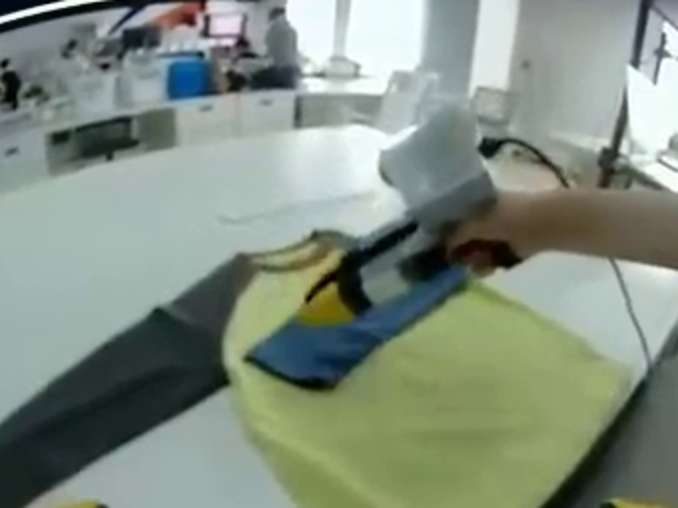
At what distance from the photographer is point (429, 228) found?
29.9cm

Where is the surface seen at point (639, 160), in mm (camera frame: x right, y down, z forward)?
(766, -283, 883)

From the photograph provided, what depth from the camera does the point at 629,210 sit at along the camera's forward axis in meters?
0.262

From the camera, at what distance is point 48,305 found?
17.12 inches

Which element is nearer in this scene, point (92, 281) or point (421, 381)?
point (421, 381)

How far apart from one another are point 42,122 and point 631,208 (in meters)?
2.805

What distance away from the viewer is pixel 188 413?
313 mm

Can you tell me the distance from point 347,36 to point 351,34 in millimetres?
122

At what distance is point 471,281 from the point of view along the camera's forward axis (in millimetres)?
517

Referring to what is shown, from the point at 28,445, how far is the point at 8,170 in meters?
2.272

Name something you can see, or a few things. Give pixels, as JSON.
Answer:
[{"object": "cable", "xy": [545, 162]}]

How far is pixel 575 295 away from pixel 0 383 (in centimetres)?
71.2

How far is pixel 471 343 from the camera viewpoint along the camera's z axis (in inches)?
16.37

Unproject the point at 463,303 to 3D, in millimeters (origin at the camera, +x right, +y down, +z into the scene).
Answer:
(148, 56, 484)

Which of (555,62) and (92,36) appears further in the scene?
(92,36)

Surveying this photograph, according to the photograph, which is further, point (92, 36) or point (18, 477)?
point (92, 36)

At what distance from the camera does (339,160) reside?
1.029 m

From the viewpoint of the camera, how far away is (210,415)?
0.314m
